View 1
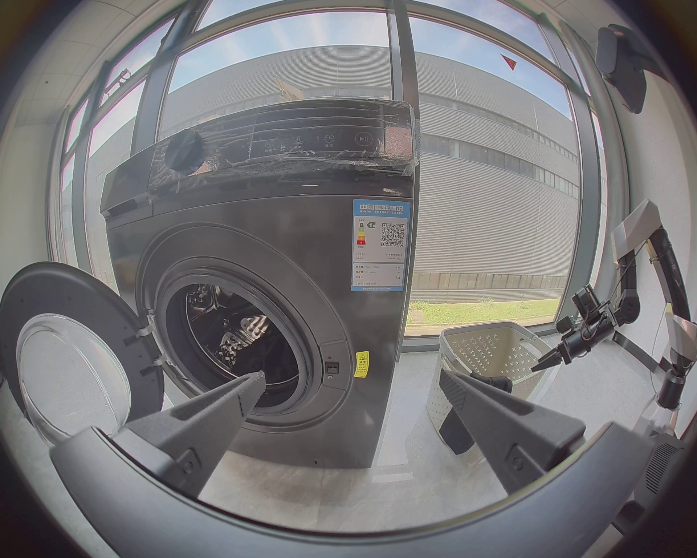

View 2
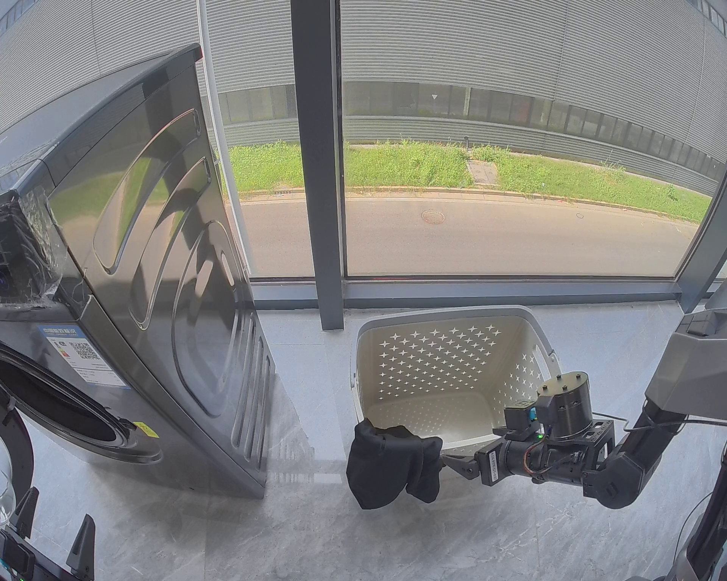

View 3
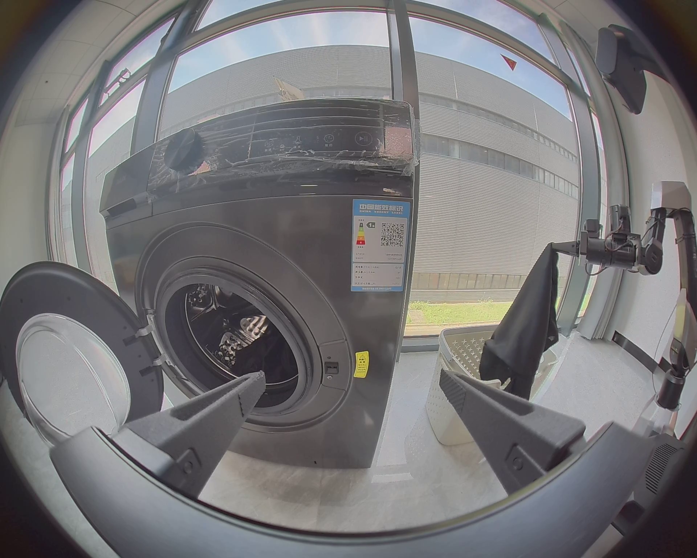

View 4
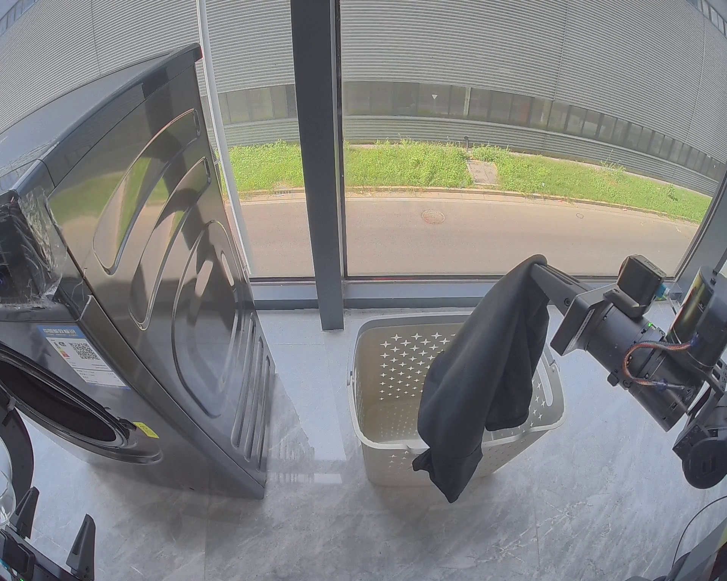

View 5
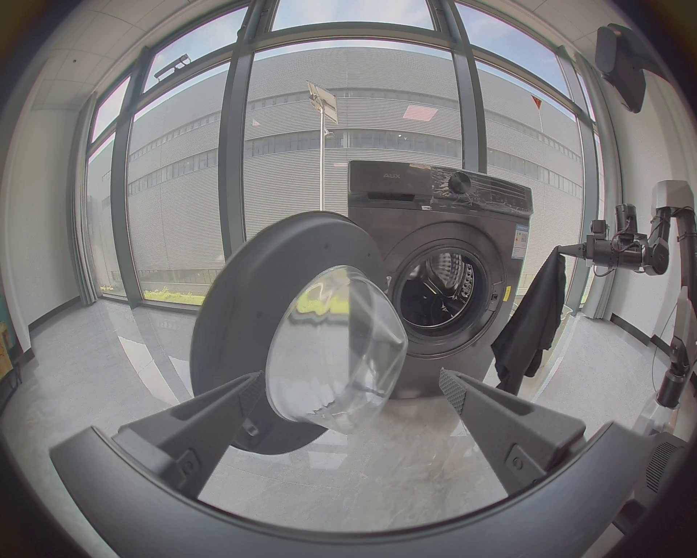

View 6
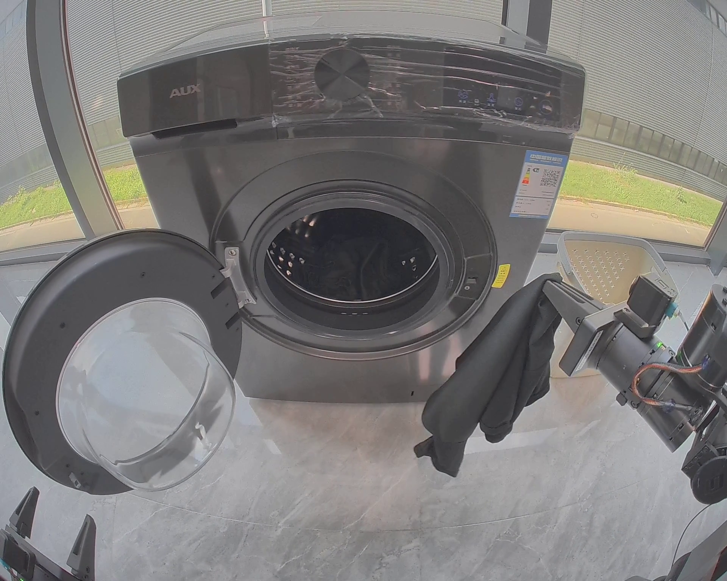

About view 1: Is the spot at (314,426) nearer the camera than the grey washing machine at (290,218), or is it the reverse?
Should be the grey washing machine at (290,218).
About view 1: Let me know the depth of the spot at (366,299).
I'd estimate 241 millimetres.
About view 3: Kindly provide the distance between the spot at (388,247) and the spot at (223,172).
They're about 220 millimetres apart.
